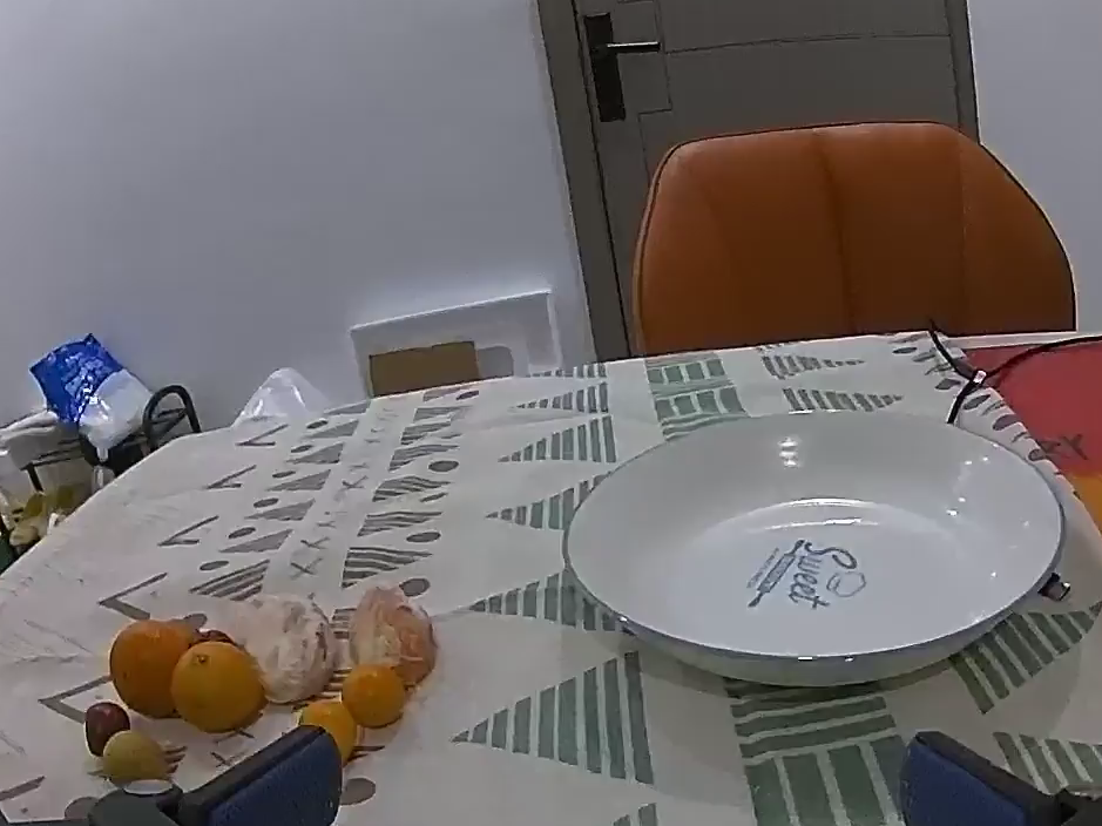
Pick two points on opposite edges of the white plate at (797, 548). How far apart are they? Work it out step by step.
True span ≈ 20.0 cm
Edges: (566, 558), (1061, 541)
Apparent span = √((1061 − 566)² + (558 − 541)²) = 495 px
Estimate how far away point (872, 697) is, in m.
0.310
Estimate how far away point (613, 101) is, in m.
1.687
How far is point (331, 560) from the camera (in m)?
0.456
